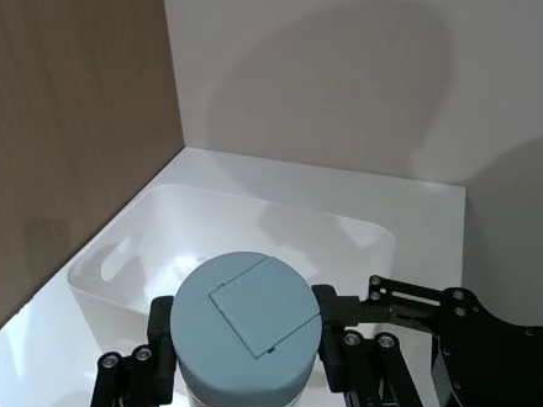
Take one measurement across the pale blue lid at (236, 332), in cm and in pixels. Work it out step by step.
True size ≈ 5.0 cm
Edge pixels: (172, 332), (320, 332)
Size in pixels = 320 - 172 = 148 px
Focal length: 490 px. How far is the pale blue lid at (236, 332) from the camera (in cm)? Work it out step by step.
Distance = focal length · true size / size in pixels = 490 · 5.0 / 148 = 16.6 cm
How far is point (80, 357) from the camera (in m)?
0.536
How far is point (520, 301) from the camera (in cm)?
83.3
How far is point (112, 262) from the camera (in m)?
0.552
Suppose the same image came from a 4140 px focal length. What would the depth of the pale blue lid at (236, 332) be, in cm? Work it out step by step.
Distance = focal length · true size / size in pixels = 4140 · 5.0 / 148 = 139.9 cm
